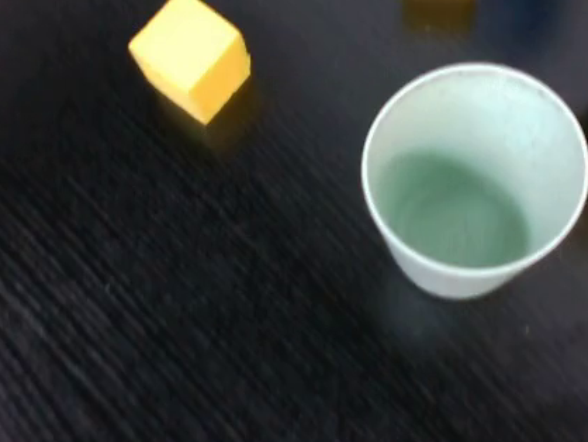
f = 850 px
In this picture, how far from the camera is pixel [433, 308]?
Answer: 39.1 centimetres.
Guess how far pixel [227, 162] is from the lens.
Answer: 42.4 centimetres.
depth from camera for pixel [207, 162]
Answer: 42.5 centimetres.
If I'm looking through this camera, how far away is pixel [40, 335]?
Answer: 40.0 centimetres.
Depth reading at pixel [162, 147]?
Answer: 43.0 centimetres.
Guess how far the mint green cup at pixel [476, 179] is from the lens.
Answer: 39.9 centimetres.
